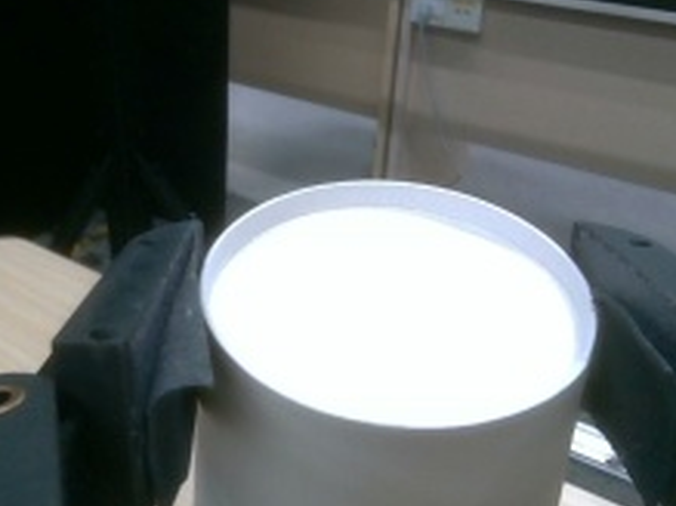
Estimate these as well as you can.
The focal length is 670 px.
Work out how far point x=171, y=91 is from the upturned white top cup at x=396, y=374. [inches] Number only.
57.1
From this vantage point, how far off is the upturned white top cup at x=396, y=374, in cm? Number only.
7.9
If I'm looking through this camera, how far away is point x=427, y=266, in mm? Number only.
95
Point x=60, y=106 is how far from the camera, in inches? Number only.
53.1
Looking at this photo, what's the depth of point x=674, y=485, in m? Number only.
0.075
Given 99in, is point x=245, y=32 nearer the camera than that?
Yes.
